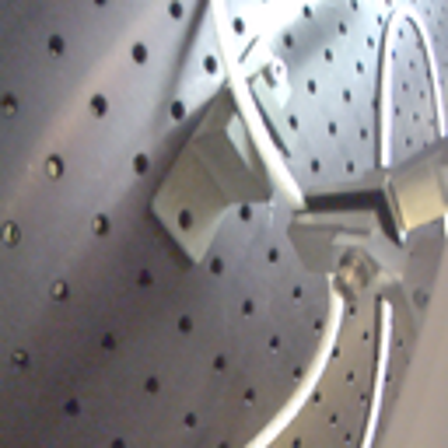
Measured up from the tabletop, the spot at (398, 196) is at 7.6 centimeters.
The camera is 13.5 centimeters above the tabletop.
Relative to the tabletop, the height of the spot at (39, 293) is 0.0 centimeters.
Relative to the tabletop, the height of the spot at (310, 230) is 5.0 centimeters.
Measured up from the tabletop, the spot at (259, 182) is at 2.9 centimeters.
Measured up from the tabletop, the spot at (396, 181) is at 7.6 centimeters.
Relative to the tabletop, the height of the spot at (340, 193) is 5.6 centimeters.
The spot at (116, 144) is 0.0 centimeters above the tabletop.
